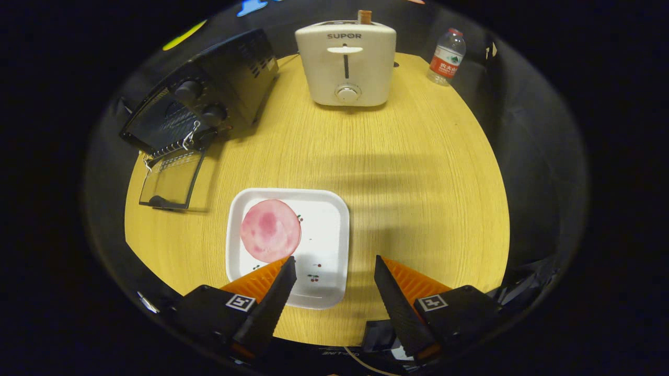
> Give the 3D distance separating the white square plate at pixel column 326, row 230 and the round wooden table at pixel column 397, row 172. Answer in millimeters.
about 116 mm
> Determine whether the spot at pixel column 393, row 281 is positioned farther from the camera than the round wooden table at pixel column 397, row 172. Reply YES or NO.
NO
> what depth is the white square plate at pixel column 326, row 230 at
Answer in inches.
about 7.0 in
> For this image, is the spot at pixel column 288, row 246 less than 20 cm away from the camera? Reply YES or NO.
YES
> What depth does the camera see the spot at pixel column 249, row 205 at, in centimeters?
about 19.4 cm
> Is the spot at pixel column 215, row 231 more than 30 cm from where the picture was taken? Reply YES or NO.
NO
